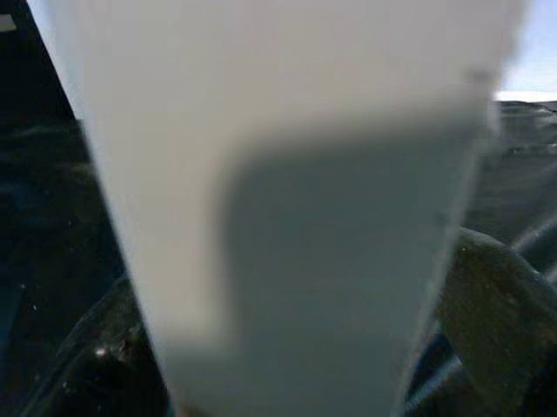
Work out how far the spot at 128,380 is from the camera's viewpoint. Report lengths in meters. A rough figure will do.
0.06
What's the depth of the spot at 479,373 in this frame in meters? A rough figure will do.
0.07
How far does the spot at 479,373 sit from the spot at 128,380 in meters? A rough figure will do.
0.07
